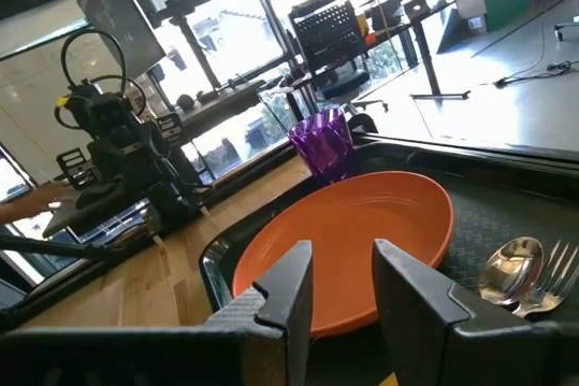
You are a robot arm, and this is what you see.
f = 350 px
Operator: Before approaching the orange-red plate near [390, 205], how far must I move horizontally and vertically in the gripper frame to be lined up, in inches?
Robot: right by 3.3 in and down by 4.2 in
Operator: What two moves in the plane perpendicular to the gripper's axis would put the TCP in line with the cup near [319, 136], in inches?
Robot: left by 0.1 in and down by 1.6 in
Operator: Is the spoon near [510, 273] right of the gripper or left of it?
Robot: right
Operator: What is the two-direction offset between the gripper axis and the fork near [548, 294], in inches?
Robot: right by 6.4 in and down by 4.0 in
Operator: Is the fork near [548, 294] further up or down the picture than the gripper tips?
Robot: down
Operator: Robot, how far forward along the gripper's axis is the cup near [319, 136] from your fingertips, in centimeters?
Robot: 40.1 cm
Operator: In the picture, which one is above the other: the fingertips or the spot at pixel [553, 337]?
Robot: the fingertips
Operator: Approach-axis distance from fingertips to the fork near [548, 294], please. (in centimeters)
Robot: 11.8 cm
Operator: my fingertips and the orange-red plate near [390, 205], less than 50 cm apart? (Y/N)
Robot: Y
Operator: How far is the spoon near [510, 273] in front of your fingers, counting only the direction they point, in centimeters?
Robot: 13.1 cm
